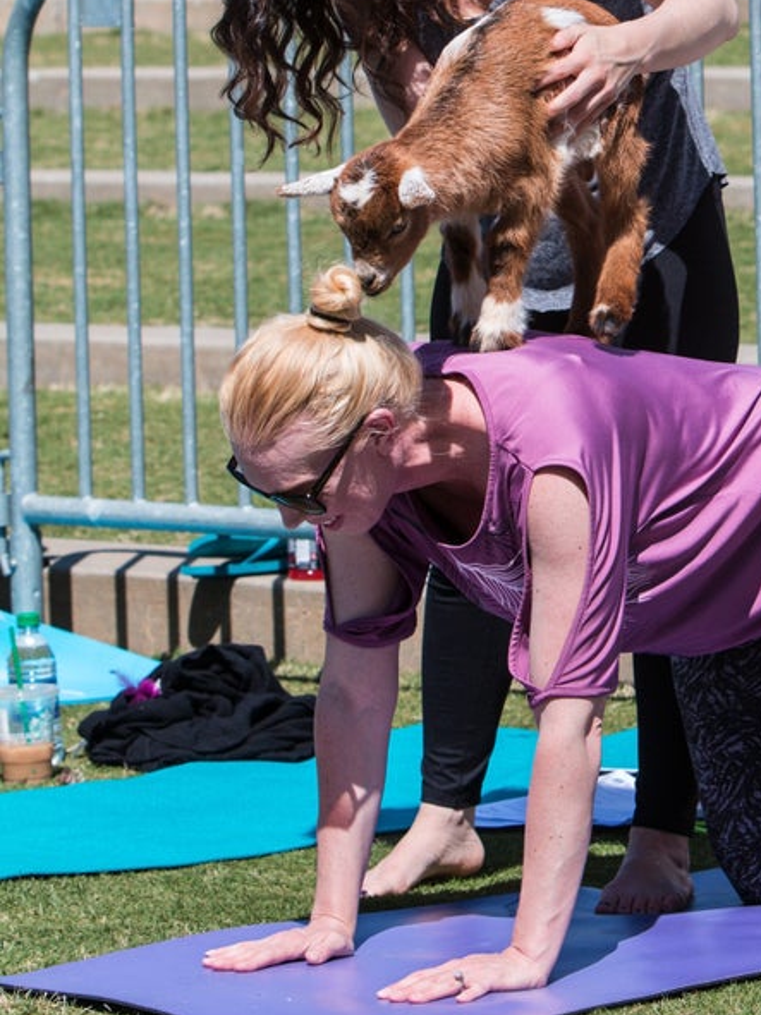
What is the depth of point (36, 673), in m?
8.52
